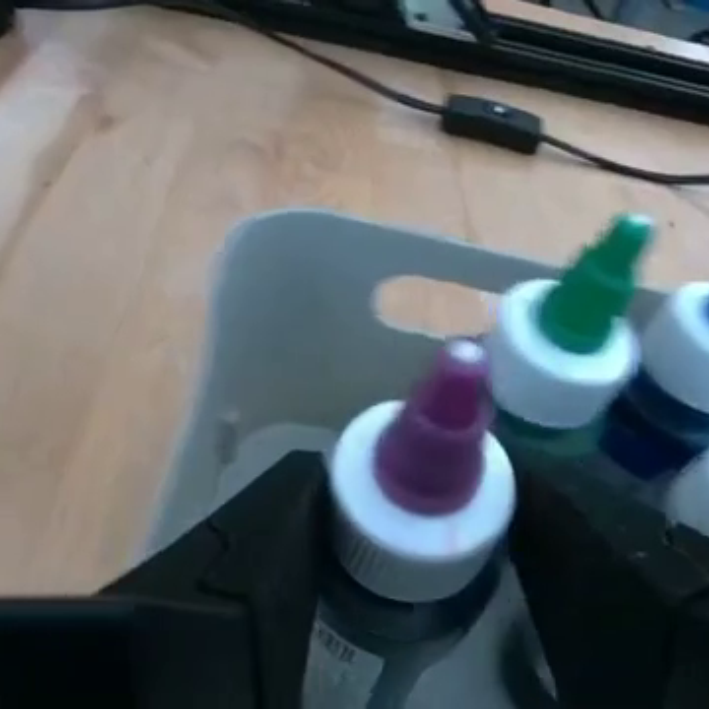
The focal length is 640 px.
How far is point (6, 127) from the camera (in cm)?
28.8
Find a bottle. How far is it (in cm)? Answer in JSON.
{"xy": [422, 489], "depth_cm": 8.7}
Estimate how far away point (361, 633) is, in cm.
9.6
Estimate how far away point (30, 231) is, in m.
0.25
